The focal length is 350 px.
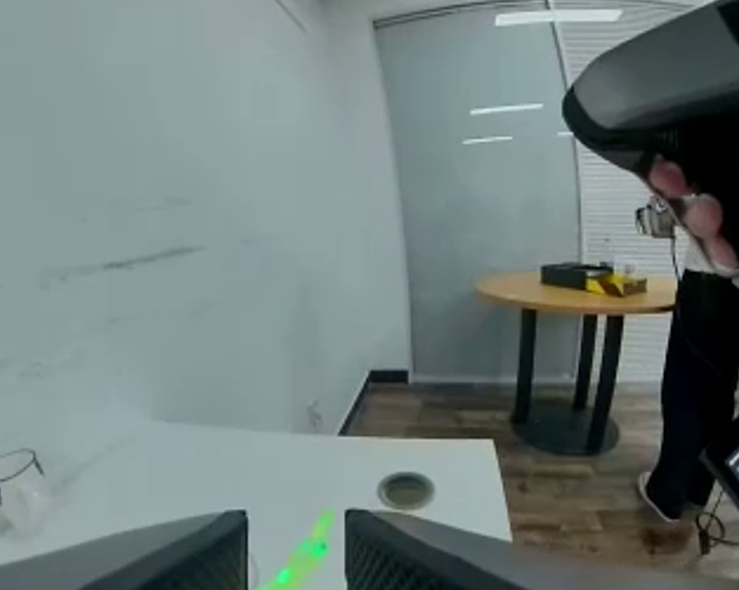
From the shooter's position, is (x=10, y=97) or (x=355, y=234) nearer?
(x=10, y=97)

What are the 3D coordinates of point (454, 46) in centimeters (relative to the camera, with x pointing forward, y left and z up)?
(197.2, -54.8, 148.2)

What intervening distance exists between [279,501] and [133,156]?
0.672 m

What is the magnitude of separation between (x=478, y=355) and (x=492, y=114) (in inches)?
58.17

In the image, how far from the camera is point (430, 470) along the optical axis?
1.356ft

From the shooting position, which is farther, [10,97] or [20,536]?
[10,97]

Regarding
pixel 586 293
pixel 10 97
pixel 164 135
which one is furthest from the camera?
pixel 586 293

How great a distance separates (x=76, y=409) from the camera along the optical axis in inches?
16.49

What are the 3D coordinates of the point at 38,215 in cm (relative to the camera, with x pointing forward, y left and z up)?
(39.0, 47.8, 13.6)

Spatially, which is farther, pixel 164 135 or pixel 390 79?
pixel 390 79

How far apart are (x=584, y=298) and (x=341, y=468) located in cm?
125.9

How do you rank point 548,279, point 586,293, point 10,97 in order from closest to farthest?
point 10,97 < point 586,293 < point 548,279

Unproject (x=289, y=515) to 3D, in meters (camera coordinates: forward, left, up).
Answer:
(0.342, 0.082, -0.246)

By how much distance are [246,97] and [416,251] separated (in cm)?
144.2

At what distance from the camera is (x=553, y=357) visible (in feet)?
7.232

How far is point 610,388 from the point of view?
4.767 feet

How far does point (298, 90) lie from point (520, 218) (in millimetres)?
1422

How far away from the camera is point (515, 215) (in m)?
2.126

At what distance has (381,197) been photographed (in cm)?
221.7

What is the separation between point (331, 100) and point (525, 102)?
1.116 m

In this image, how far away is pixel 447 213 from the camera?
2.191m

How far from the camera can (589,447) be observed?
154.1cm

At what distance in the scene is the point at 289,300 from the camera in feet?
4.117
